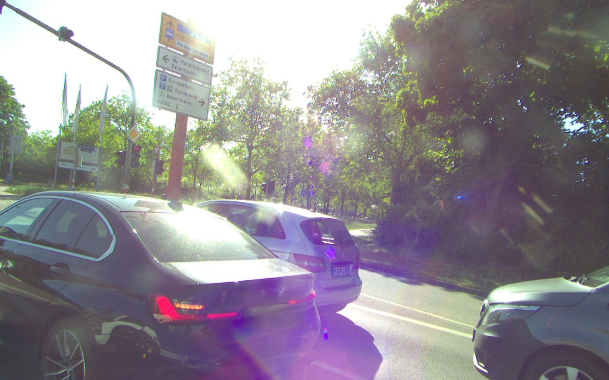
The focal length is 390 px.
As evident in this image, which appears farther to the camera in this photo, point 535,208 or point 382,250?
point 382,250

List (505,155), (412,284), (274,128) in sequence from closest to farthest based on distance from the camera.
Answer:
1. (412,284)
2. (505,155)
3. (274,128)

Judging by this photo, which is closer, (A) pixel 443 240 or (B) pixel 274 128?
(A) pixel 443 240

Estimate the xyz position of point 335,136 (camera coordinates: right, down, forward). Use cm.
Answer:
(239, -387, 2989)

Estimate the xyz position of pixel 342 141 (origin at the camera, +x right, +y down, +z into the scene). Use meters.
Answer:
(2.88, -3.48, 29.87)

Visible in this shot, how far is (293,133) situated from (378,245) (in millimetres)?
18038

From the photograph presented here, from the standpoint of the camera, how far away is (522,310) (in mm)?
3475

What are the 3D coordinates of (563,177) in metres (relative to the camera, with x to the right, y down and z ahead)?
(9.73, -0.45, 14.59)

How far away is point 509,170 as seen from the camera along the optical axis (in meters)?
12.0

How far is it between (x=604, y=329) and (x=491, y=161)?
1172 centimetres

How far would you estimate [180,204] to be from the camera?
394cm

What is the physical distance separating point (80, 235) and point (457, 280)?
10.8 meters

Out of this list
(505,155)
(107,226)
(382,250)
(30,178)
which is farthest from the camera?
(30,178)

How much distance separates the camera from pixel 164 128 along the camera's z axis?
254 ft

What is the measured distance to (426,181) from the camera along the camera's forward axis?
52.1 ft

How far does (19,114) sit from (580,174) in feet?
217

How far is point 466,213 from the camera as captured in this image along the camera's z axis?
54.8 feet

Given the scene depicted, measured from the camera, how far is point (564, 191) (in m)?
14.8

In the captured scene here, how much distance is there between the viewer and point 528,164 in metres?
11.1

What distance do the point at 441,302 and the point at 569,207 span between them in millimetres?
8625

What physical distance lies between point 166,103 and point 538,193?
570 inches

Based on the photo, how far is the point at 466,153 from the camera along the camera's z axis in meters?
13.5

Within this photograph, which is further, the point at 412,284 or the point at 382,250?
the point at 382,250
